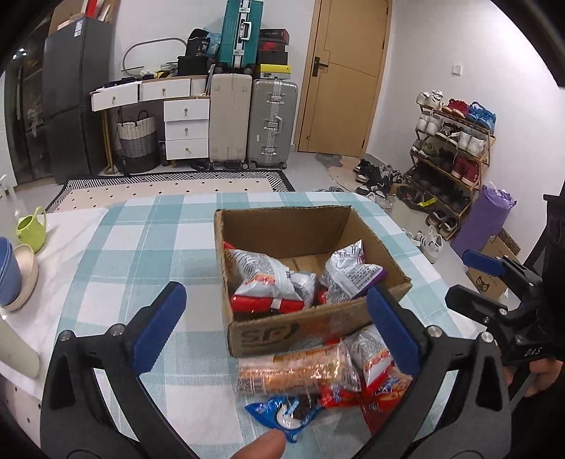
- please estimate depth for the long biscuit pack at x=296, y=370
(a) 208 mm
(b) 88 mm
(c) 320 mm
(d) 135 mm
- a
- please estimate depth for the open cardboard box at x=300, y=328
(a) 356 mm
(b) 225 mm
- b
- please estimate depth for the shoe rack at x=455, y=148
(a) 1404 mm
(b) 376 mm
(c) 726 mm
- a
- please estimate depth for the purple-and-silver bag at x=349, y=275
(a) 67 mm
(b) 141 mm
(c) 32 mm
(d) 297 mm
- d
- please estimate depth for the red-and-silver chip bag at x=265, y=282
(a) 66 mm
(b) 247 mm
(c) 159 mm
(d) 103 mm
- b
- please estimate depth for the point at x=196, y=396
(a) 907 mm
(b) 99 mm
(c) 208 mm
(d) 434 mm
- c
